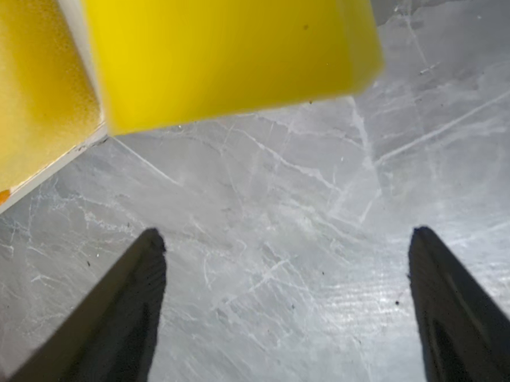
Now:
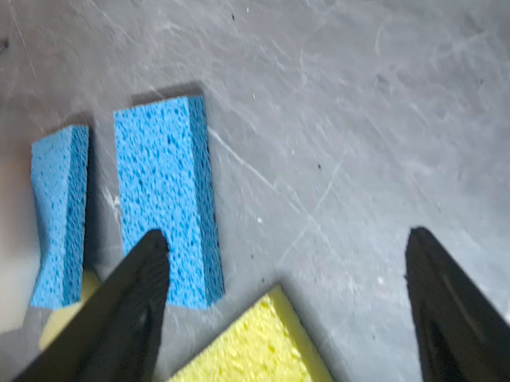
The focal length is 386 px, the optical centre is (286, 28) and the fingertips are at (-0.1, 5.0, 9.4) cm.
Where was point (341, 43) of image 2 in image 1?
[179, 281]
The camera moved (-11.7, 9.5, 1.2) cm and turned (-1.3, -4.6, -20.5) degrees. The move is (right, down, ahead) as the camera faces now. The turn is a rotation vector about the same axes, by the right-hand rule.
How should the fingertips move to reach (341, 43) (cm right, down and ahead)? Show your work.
Match in image 1: (179, 281)
Lens distortion: small
With the camera's turn undone = (179, 281) rotated by (1.3, 4.6, 20.5) degrees = (136, 217)
Shift in x = 136 - 341 = -205 px
Pixels from centre = 136 - 286 = -150 px
Depth = (focal length * move right - pixels from centre * move ahead) / shift = (386 * (-11.7) - (-150) * 1.2) / (-205) = (-4516.2 - (-180)) / (-205) = -4336.2 / (-205) = 21.2 cm
Right of the camera = (x - centre x) * depth / focal length = (341 - 286) * 21.2 / 386 = 3.0 cm
Down from the camera = (y - centre y) * depth / focal length = (43 - 28) * 21.2 / 386 = 0.8 cm
From the fingertips = (right, down, depth) - fingertips = (3.0, 0.8, 21.2) - (-0.1, 5.0, 9.4) = (3.1, -4.2, 11.8) cm
Is that point where the fingertips would close? no
